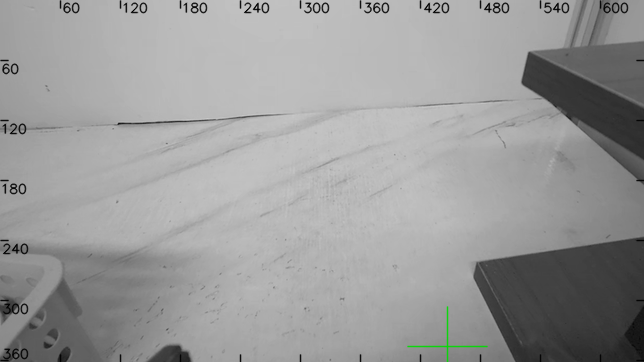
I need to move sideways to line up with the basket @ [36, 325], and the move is 0.15 metres left.
